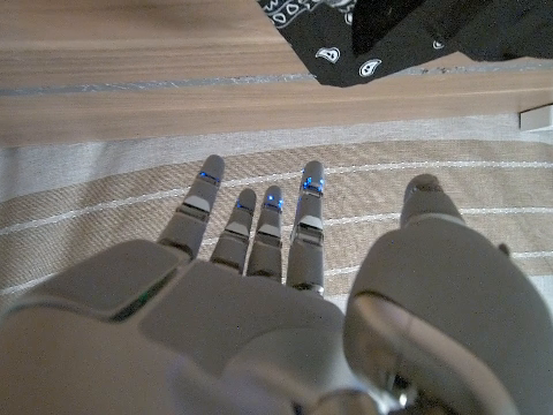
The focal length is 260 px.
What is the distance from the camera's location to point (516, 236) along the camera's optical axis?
0.60 metres

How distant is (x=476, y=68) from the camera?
1.011ft

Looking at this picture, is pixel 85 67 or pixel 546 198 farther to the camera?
pixel 546 198

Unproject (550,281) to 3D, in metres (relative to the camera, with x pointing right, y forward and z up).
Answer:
(0.731, 0.611, -0.183)

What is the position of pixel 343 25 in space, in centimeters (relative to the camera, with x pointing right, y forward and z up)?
(5.3, 19.7, 12.9)

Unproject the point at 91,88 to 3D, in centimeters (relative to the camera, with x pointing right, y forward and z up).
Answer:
(-19.4, 29.7, 11.7)

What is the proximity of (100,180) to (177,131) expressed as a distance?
0.19 m

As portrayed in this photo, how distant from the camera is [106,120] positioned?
414 millimetres

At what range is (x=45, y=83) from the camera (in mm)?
278

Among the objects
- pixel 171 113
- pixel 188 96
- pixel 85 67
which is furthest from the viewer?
pixel 171 113

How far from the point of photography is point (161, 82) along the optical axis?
293 mm

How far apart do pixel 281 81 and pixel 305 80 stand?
0.03 meters

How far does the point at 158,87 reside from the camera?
0.30 meters

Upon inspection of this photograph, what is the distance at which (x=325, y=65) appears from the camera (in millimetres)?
244

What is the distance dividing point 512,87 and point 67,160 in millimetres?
819

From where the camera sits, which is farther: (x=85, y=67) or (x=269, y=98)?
(x=269, y=98)

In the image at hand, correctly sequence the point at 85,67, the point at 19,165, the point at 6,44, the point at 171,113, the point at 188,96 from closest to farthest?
the point at 6,44 → the point at 85,67 → the point at 188,96 → the point at 171,113 → the point at 19,165

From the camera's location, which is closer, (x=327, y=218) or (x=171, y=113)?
(x=171, y=113)

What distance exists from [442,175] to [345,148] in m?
0.25

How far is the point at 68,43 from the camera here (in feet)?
0.70

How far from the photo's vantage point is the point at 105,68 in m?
0.26

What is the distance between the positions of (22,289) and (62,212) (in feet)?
0.54

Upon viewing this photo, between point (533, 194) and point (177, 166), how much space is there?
869 mm
